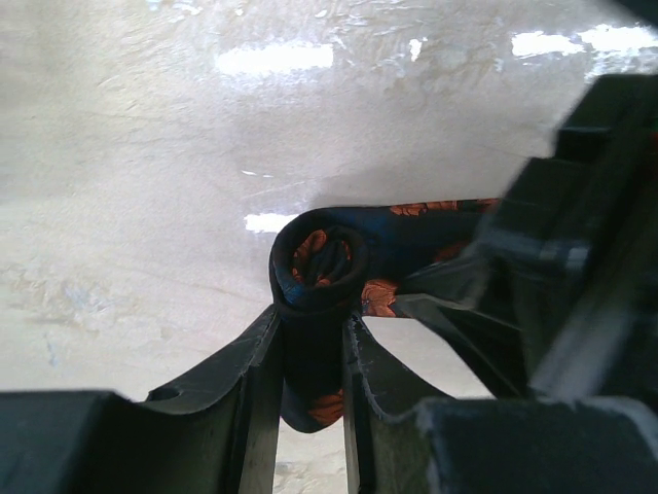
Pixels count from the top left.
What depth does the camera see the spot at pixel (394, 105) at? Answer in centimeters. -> In this image, the depth of the spot at pixel (394, 105) is roughly 17.5cm.
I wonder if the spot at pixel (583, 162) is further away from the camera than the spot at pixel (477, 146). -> No.
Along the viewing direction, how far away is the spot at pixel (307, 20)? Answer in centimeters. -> The spot at pixel (307, 20) has a depth from the camera of 16.8cm.
